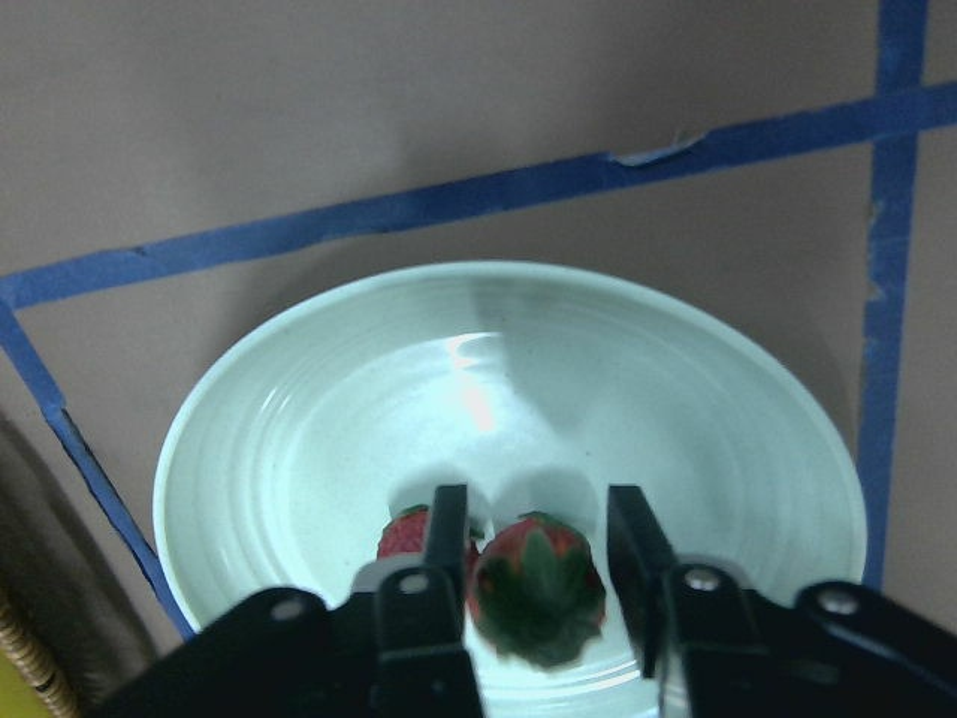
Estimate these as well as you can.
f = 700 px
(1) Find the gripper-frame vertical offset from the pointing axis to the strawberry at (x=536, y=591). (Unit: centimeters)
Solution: 2.3 cm down.
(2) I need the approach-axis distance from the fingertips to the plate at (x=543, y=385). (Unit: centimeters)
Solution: 3.1 cm forward.
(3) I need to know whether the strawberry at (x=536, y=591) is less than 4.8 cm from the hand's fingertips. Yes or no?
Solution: yes
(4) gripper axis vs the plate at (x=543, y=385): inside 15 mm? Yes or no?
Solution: no
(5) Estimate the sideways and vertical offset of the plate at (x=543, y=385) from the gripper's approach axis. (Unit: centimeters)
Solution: 0.2 cm right / 2.5 cm up.
